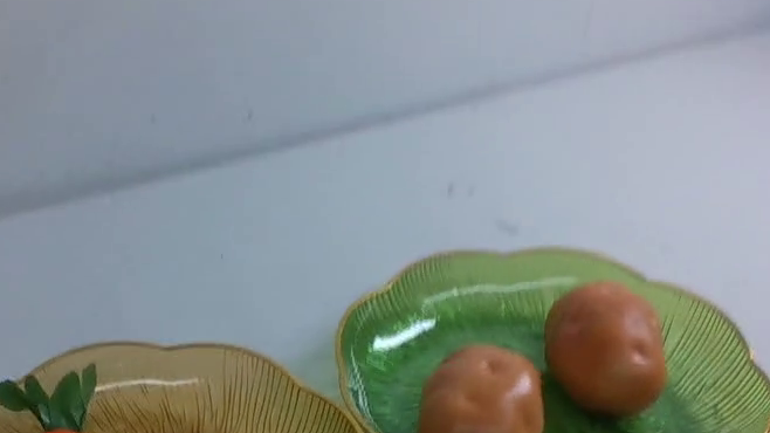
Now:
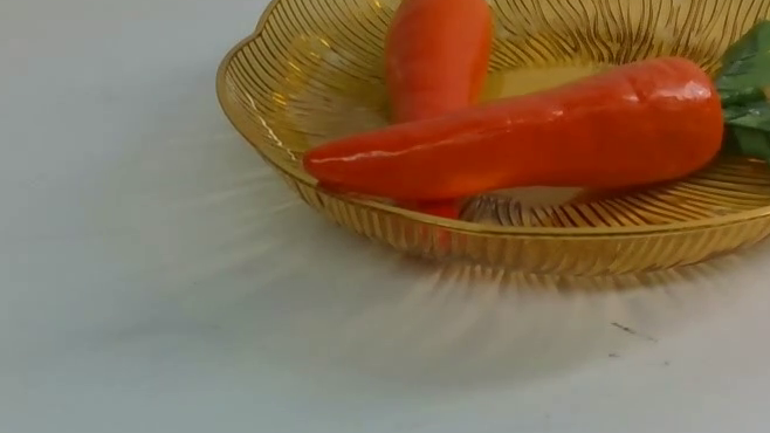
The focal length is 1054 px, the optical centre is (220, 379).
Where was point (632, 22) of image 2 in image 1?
[187, 423]
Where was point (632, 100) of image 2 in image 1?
out of view
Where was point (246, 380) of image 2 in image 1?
out of view
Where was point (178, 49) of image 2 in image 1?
out of view
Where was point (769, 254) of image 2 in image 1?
out of view
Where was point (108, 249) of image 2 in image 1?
out of view
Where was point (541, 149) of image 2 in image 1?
out of view
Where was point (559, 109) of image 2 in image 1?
out of view
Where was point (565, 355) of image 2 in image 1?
out of view
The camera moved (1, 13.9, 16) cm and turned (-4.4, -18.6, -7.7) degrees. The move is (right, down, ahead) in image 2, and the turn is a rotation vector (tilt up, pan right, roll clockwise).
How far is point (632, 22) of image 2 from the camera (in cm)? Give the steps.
Match in image 1: (187, 423)
Lens distortion: small
With the camera's turn undone = (187, 423) rotated by (4.4, 18.6, 7.7) degrees = (537, 361)
Disparity in y = 361 - 22 = 339 px
Pixels from centre = 361 - 379 = -18 px
Depth = (focal length × move down - pixels from centre × move ahead) / disparity = (1054 × 13.9 - (-18) × 16) / 339 = (14650.6 - (-288)) / 339 = 14938.6 / 339 = 44.1 cm
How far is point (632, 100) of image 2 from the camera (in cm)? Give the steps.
Match in image 1: out of view, so can't triangulate
Estimated depth ≈ 33.7 cm
